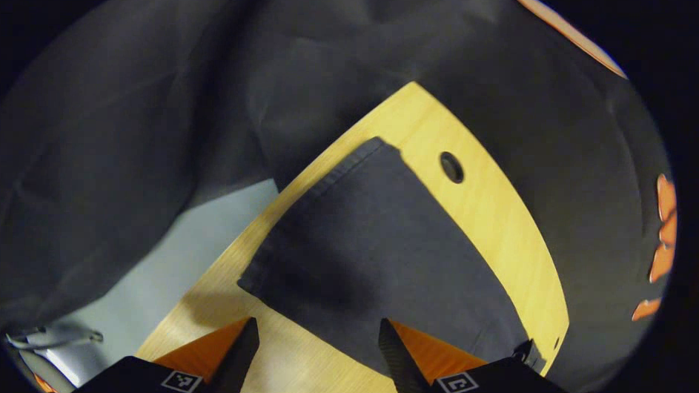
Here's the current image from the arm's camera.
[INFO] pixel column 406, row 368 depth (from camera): 81 millimeters
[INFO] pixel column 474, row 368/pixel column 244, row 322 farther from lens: pixel column 244, row 322
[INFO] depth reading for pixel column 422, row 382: 65 millimeters
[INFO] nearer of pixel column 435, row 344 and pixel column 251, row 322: pixel column 435, row 344
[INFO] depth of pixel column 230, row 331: 104 millimeters
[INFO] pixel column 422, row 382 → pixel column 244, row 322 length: 113 millimeters
